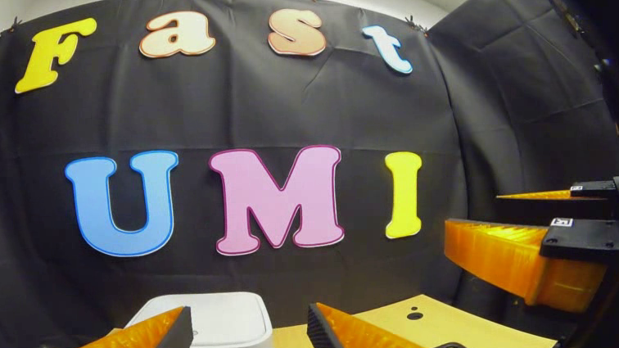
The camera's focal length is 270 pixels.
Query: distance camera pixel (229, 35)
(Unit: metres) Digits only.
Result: 0.719
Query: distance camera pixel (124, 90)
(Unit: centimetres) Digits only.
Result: 58.4
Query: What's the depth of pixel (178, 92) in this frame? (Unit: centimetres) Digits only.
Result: 64.6
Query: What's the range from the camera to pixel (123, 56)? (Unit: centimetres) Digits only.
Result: 58.9
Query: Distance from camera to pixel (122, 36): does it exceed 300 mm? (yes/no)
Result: yes
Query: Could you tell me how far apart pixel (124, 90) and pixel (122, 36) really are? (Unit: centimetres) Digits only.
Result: 26.5
